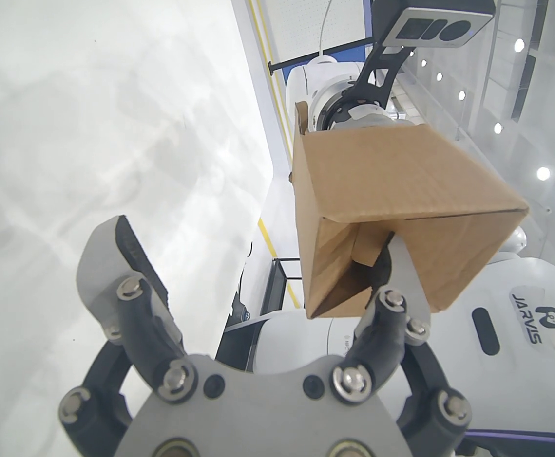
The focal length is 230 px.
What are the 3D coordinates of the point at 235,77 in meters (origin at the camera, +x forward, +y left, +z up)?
(0.478, 0.090, 0.322)

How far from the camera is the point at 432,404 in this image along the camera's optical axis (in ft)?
0.211

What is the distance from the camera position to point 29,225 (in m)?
0.144

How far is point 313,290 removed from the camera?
0.127m

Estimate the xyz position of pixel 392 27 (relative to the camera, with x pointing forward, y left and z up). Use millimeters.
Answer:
(132, -69, 121)

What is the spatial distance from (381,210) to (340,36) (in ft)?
9.885

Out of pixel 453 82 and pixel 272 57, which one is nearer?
pixel 272 57

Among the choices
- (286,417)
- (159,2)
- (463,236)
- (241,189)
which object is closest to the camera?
(286,417)

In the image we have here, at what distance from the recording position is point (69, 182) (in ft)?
0.564

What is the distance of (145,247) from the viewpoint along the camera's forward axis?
9.70 inches

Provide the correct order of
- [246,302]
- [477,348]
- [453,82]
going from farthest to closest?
[453,82]
[246,302]
[477,348]

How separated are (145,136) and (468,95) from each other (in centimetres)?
605.3

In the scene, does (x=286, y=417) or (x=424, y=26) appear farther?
(x=424, y=26)

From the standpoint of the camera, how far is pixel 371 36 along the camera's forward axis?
2233 mm

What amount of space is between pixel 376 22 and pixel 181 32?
0.979 ft

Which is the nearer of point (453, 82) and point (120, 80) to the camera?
point (120, 80)

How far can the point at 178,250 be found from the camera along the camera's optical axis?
0.298 metres

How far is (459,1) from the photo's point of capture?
0.120 metres

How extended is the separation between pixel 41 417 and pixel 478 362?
48.0 cm

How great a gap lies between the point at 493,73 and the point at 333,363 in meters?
5.678

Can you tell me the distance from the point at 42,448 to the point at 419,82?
751.4 cm

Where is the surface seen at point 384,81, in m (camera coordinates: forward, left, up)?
(0.214, -0.100, 0.138)

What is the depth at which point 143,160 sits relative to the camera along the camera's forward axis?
0.246m
